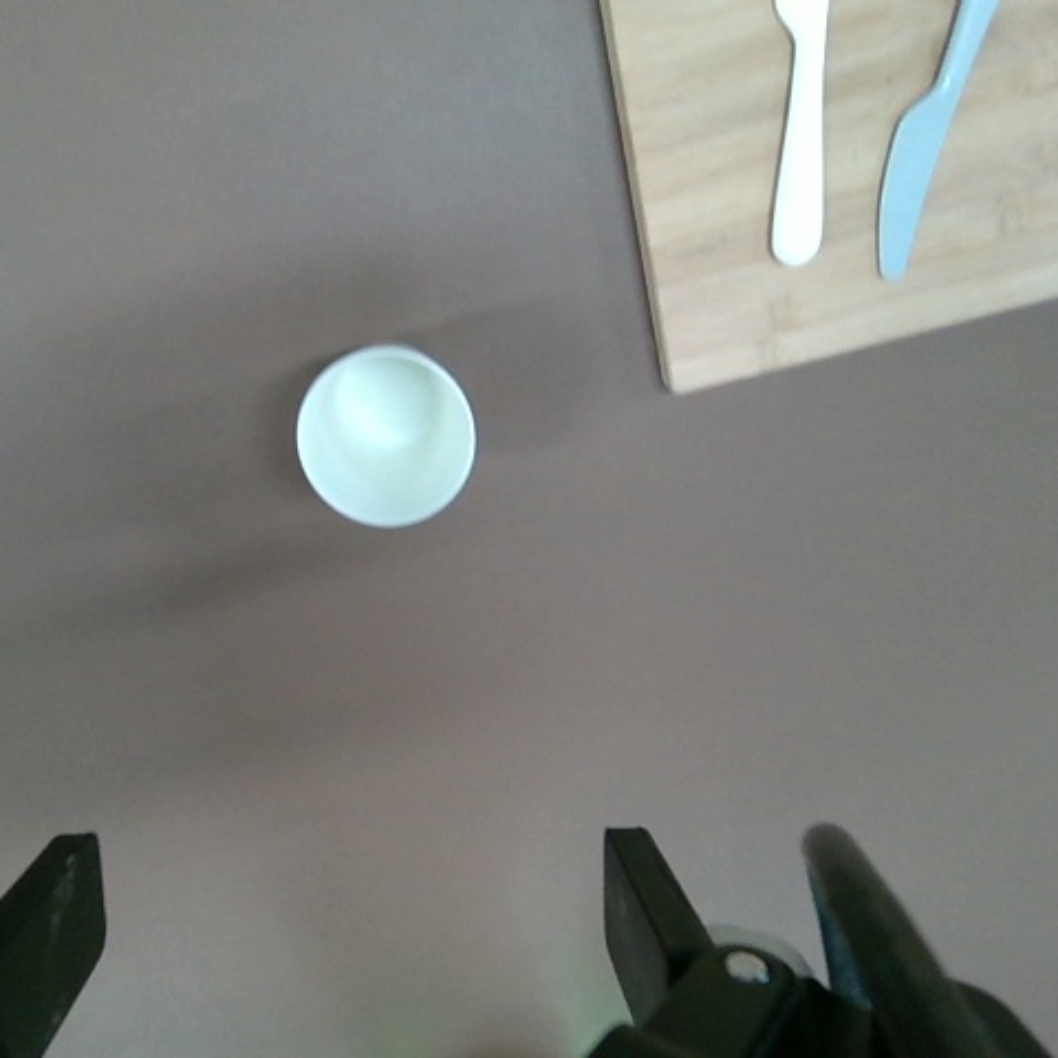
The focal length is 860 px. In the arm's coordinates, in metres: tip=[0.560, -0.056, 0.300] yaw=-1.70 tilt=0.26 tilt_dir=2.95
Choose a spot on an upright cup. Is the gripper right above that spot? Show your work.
Upright cup: at (386, 435)
Spot straight below the gripper: (389, 437)
Error right in the image ≈ -0.002 m
Error up in the image ≈ 0.001 m
Image right, in the arm's axes = (cos(yaw), sin(yaw)) = (cos(-1.70), sin(-1.70)) = (-0.129, -0.992)
Image up, in the arm's axes = (-sin(yaw), cos(yaw)) = (0.992, -0.129)
Move = error right × image right + error up × image up = -0.002 × (-0.129, -0.992) + 0.001 × (0.992, -0.129) = (0.001, 0.002) m
Target = tip + move = (0.560, -0.056) + (0.001, 0.002) = (0.561, -0.054) m
Length of the move = √(0.001² + 0.002²) = 0.002 m
Lined up (within 0.02 m)? 0.002 < 0.02, so yes
